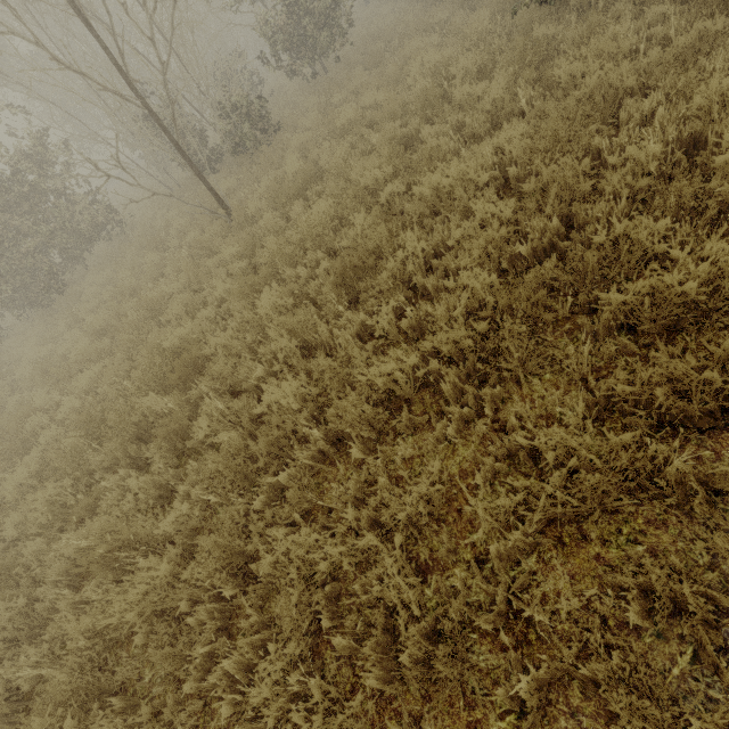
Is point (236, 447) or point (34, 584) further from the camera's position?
point (34, 584)

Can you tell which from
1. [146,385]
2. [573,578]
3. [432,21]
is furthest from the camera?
[432,21]

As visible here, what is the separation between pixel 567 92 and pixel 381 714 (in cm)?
747

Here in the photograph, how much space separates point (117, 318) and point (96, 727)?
7676 mm

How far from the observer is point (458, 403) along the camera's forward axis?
3.38 m

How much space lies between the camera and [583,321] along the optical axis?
298 cm

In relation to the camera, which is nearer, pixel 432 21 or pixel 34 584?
pixel 34 584

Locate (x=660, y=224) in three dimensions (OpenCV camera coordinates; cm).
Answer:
(237, -112, 293)

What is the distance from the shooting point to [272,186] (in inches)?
322

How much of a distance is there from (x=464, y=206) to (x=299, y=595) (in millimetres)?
4697

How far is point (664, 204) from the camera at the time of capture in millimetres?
3354

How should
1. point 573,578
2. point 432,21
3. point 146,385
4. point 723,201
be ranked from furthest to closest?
point 432,21
point 146,385
point 723,201
point 573,578

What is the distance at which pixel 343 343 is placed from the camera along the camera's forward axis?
4.33 metres

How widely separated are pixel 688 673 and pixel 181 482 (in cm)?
487

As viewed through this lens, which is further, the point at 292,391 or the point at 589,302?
the point at 292,391

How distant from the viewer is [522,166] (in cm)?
483

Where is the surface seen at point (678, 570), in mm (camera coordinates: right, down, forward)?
(1698, 1113, 1973)

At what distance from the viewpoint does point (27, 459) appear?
616cm

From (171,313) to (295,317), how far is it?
3.79m

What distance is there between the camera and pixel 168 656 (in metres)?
2.99

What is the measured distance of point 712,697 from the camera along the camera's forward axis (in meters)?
1.74

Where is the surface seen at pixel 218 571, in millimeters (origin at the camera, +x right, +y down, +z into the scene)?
(-1254, 1771, 3123)

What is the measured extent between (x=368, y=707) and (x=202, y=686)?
1.41 metres
